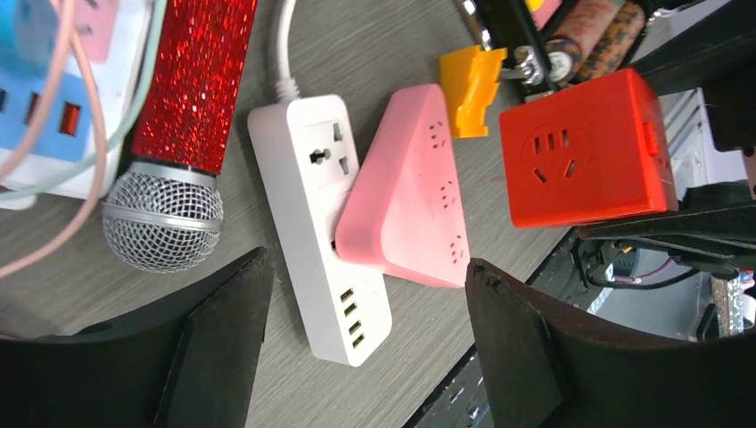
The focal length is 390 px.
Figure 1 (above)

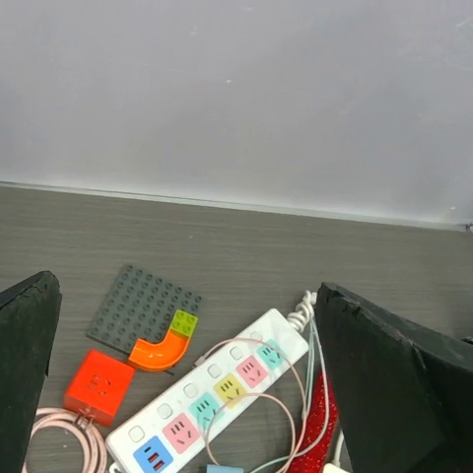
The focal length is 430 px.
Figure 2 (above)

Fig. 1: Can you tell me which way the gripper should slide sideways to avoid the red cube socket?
left
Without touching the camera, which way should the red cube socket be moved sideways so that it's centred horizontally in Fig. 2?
right
